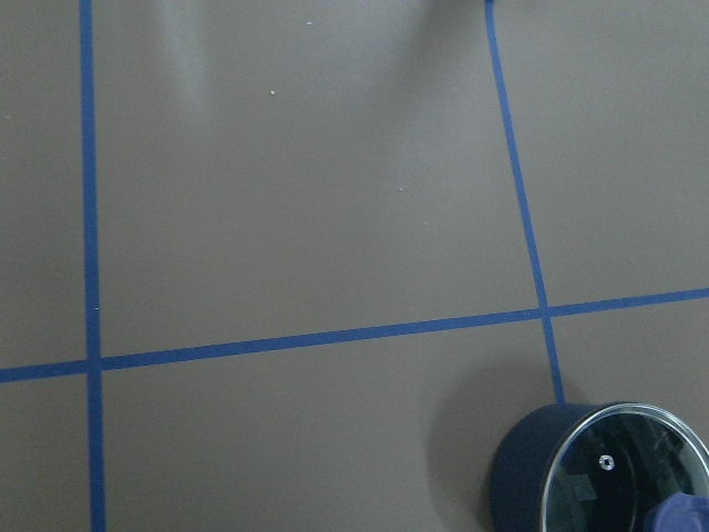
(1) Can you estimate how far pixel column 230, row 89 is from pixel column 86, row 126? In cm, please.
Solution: Approximately 12.4 centimetres
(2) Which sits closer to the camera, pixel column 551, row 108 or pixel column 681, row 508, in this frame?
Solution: Pixel column 681, row 508
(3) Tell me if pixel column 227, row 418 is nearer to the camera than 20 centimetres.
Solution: No
